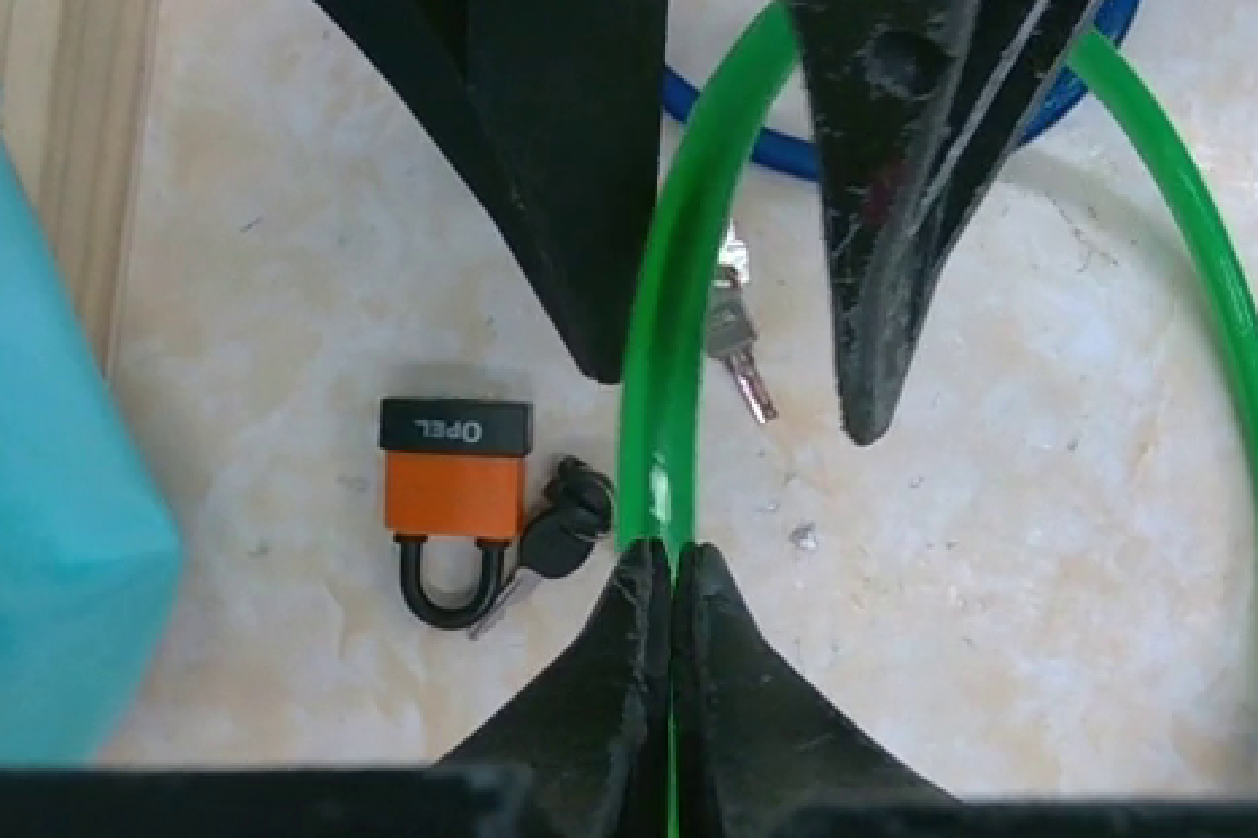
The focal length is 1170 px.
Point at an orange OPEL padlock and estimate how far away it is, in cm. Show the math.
Pixel: (453, 443)
Opposite edges: (455, 400), (455, 629)
Span in pixels = 629 − 400 = 229 px
Real span ≈ 7.3 cm
Distance = focal length × real span ÷ span in pixels = 1170 × 7.3 ÷ 229 = 37.3 cm
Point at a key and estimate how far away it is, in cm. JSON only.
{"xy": [575, 518], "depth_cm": 36.1}
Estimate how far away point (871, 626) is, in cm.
37.0
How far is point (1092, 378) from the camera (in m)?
0.37
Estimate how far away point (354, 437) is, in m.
0.38
